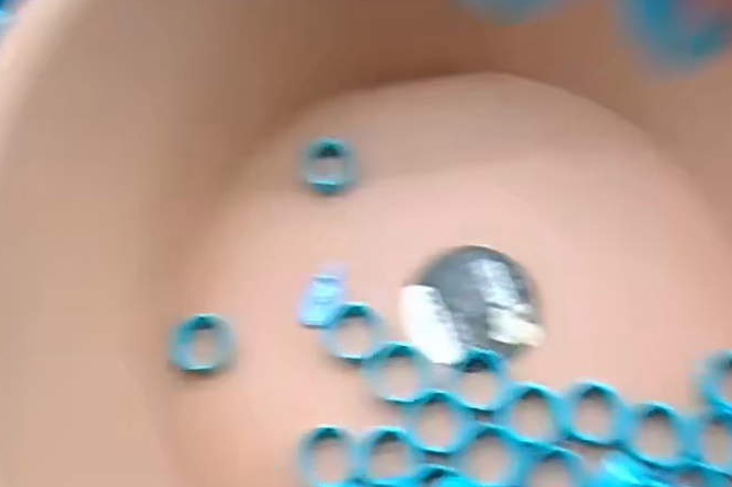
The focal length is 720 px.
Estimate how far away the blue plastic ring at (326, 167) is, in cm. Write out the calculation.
Opposite edges: (330, 137), (330, 197)
Real size: about 3.0 cm
Apparent size = 197 - 137 = 60 px
Distance = focal length * real size / apparent size = 720 * 3.0 / 60 = 36.0 cm
